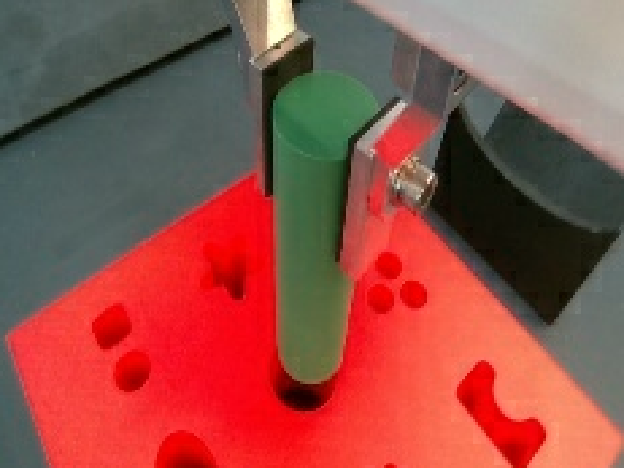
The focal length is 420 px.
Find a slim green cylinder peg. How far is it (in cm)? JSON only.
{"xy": [314, 231], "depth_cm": 13.4}
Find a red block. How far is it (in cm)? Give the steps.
Position in the image: (252, 436)
Endpoints: (31, 407), (595, 407)
Apparent span = 595 - 31 = 564 px
Real span ≈ 28.4 cm
Depth = focal length × real span / apparent span = 420 × 28.4 / 564 = 21.1 cm
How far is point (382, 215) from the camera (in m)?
0.115
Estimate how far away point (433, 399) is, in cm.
21.5
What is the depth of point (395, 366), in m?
0.222
